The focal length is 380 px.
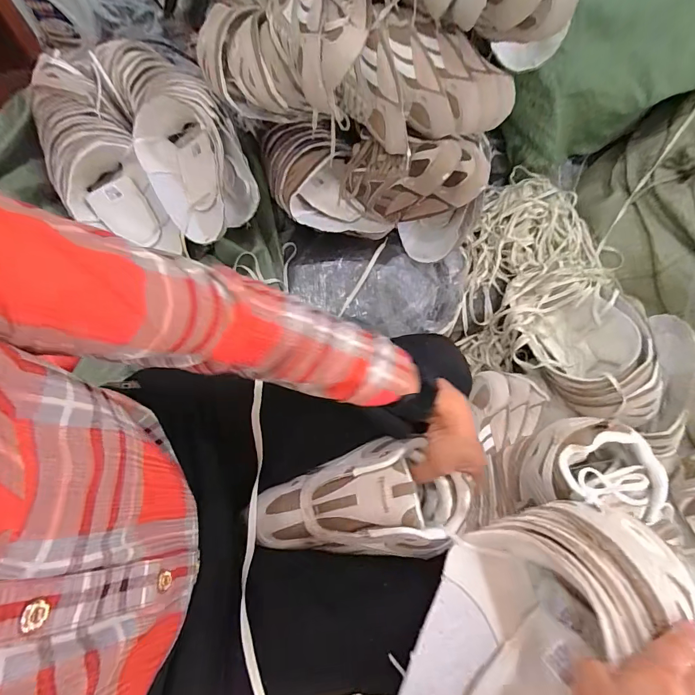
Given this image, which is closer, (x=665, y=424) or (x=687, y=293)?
(x=665, y=424)

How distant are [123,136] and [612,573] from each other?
889 mm

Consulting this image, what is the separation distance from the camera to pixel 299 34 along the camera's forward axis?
54.5 cm

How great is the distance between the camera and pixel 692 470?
0.72m

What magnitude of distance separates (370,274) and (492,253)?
0.949 ft

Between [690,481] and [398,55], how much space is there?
899 mm

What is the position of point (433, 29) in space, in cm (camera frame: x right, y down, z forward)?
(13.2, -48.8, 58.8)

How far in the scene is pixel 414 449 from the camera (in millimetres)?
426

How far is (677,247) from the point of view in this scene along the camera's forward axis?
78.3 cm

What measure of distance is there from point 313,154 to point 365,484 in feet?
2.04

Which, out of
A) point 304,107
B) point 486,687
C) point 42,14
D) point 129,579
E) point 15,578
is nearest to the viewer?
point 15,578

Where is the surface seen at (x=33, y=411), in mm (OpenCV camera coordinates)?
(-144, 29, 175)

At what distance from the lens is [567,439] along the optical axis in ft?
1.40

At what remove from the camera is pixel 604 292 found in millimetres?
743

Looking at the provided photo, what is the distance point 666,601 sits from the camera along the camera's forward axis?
0.30 metres

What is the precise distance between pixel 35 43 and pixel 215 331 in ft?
4.39

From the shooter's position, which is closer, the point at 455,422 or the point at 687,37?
the point at 455,422

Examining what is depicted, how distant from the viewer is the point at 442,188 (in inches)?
26.00

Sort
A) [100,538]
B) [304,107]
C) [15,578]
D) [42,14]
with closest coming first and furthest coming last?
[15,578] < [100,538] < [304,107] < [42,14]

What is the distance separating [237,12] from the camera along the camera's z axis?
636 millimetres

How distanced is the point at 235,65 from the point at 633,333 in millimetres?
823

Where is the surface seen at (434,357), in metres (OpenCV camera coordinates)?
(0.108, 0.012, 0.473)

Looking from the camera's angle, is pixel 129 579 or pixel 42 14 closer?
pixel 129 579
